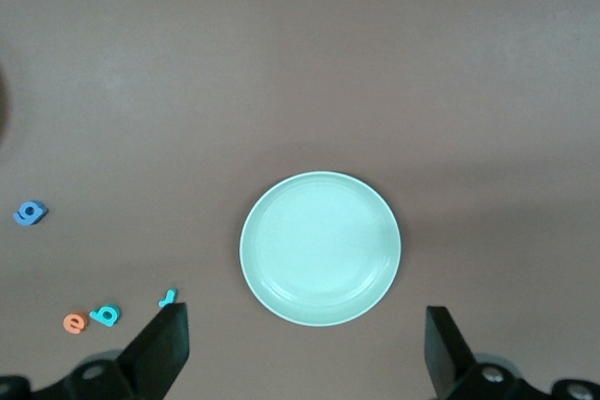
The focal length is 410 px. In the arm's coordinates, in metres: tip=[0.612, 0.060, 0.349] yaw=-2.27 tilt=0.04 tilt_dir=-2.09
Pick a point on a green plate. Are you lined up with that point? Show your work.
Green plate: pixel (320, 248)
Where the gripper would land: (314, 186)
Error right in the image ≈ 0.006 m
Error up in the image ≈ -0.081 m
Image right, in the arm's axes = (cos(yaw), sin(yaw)) = (cos(-2.27), sin(-2.27)) = (-0.644, -0.765)
Image up, in the arm's axes = (-sin(yaw), cos(yaw)) = (0.765, -0.644)
Move = error right × image right + error up × image up = 0.006 × (-0.644, -0.765) + (-0.081) × (0.765, -0.644) = (-0.066, 0.048) m
New position = tip + move = (0.612, 0.060) + (-0.066, 0.048) = (0.546, 0.108) m
Length of the move = √((-0.066)² + 0.048²) = 0.082 m
Lined up (within 0.02 m)? 0.082 ≥ 0.02, so no
